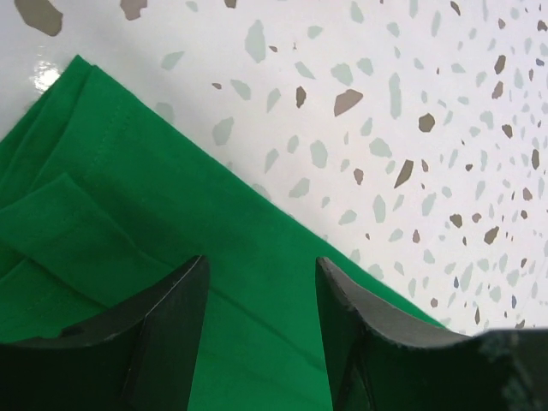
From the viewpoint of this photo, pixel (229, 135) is eighteen centimetres away.
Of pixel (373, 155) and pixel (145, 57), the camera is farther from pixel (373, 155).
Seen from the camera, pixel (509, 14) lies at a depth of thirty centimetres.
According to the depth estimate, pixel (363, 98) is twenty-three centimetres from the camera.
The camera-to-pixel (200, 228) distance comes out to eighteen centimetres.
